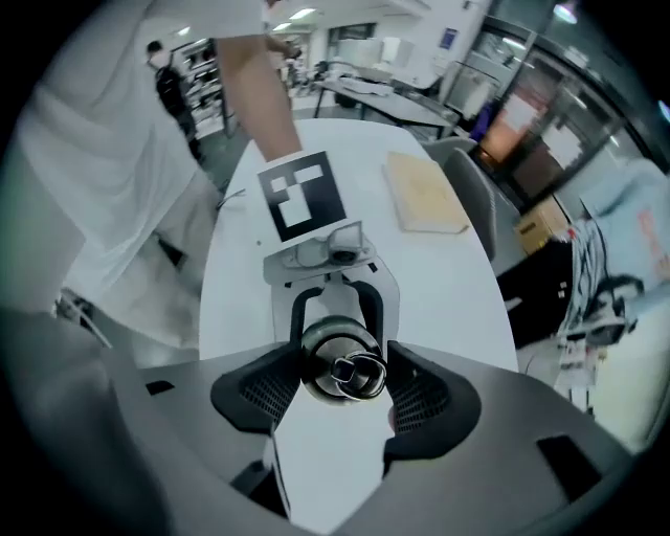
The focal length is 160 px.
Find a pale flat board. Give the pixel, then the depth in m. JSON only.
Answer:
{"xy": [424, 194], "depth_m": 0.308}

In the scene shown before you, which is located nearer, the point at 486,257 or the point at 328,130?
the point at 486,257

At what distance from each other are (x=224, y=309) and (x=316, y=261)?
202 mm

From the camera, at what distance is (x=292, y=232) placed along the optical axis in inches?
3.81

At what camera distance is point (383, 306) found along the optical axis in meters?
0.135

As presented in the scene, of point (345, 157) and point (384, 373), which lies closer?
point (384, 373)

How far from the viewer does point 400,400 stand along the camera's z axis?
7.1 cm

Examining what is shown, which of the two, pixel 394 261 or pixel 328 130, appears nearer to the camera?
pixel 394 261

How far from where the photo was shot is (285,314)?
0.124 metres

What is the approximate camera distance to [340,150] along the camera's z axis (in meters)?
0.397

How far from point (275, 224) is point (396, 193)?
31.2 cm

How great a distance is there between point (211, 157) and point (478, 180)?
2671 mm

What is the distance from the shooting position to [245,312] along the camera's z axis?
0.214 m

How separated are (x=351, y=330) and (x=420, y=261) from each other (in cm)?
23.5

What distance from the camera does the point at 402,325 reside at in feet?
0.751

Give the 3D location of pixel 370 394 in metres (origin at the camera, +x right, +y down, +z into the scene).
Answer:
(0.017, 0.076, 0.079)

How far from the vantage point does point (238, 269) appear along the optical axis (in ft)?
0.782

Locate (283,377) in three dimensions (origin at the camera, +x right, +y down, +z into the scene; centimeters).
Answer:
(-3.2, 5.9, 7.1)
